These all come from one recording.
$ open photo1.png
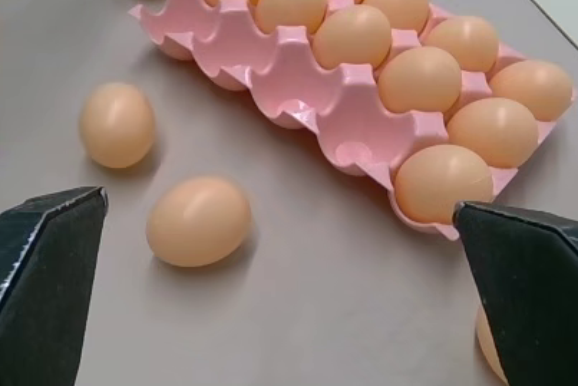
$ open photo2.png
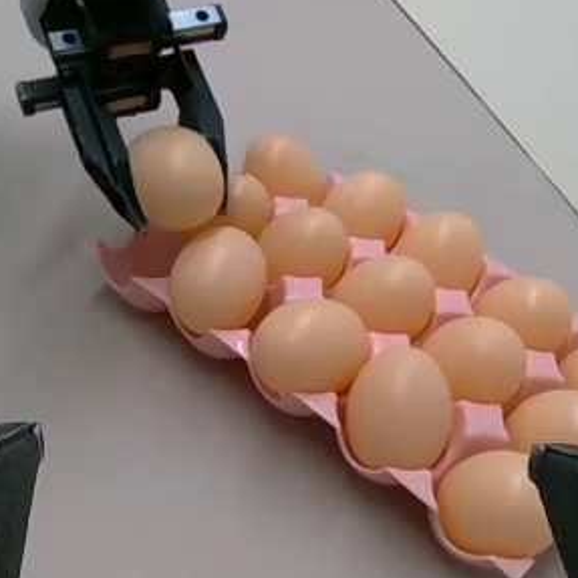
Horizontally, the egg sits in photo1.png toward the left.
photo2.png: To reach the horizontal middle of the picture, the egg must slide left.
